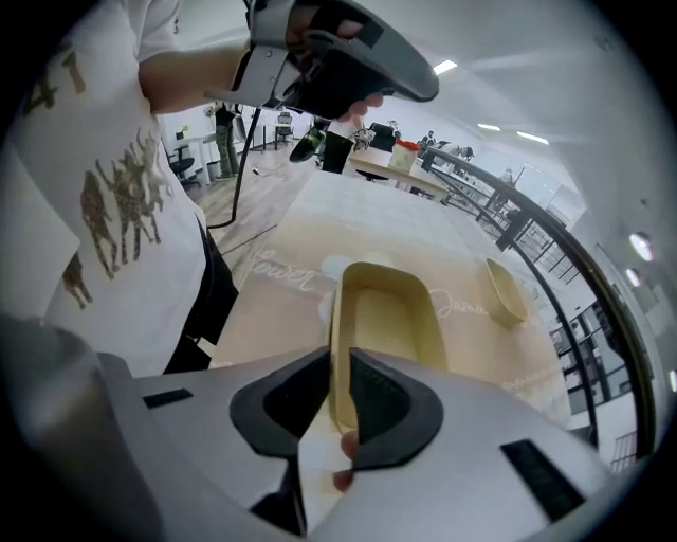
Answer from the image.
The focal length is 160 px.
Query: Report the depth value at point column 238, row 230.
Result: Somewhere near 51.3in.
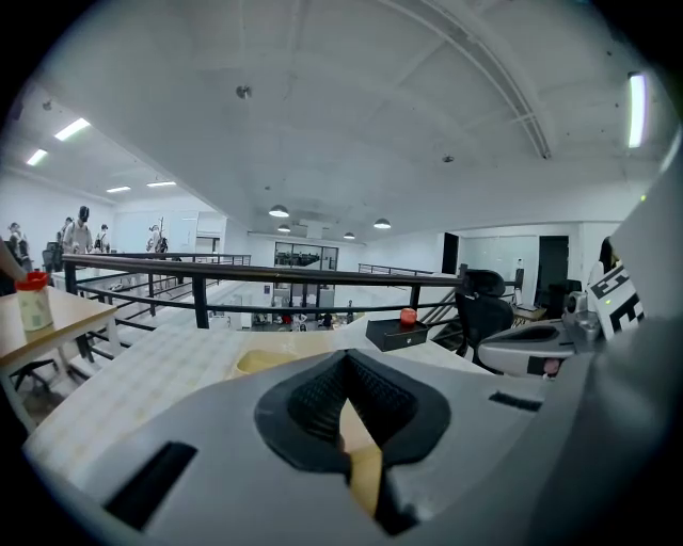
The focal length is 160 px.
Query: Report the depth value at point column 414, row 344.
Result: Somewhere near 24.7in.
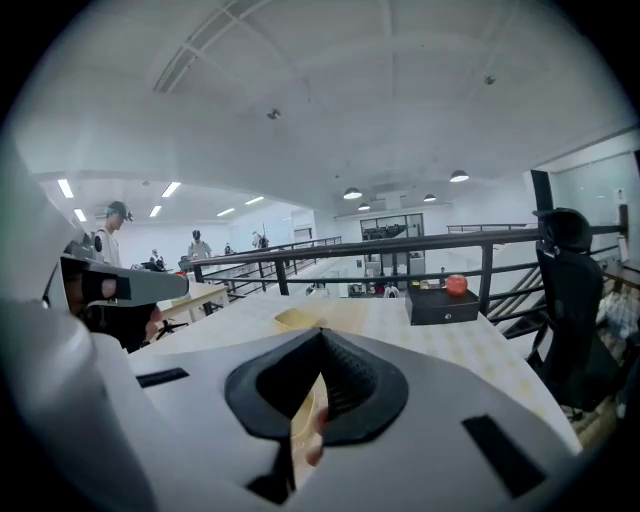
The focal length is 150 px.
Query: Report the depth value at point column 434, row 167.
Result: Somewhere near 158.5in.
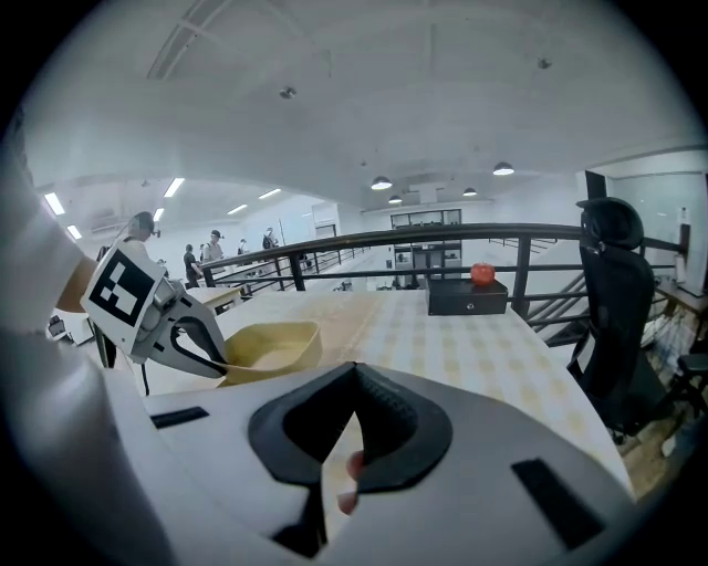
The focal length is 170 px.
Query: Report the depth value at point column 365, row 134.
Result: Somewhere near 120.2in.
